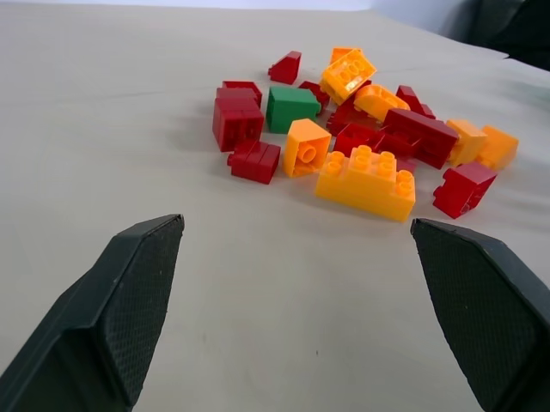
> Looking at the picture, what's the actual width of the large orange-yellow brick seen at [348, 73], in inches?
1.3 in
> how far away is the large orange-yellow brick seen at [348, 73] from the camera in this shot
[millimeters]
306 mm
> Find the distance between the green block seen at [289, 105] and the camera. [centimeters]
27.9 cm
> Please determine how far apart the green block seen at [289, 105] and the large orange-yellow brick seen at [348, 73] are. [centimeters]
7.2 cm
